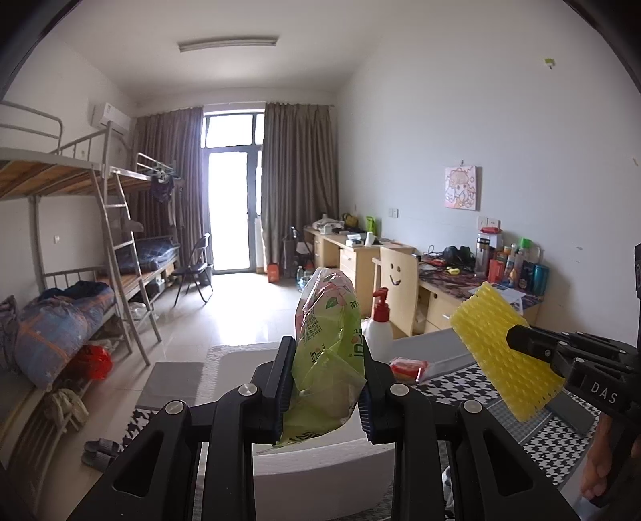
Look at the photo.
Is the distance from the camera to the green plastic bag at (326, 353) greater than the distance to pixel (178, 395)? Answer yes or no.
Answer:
no
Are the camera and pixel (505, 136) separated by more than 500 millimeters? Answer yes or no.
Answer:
yes
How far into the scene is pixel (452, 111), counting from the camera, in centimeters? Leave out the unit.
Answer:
128.9
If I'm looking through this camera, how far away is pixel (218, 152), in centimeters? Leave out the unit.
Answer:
323.6
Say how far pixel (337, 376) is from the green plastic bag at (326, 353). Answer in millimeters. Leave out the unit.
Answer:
9
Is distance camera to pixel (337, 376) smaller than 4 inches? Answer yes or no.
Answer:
yes
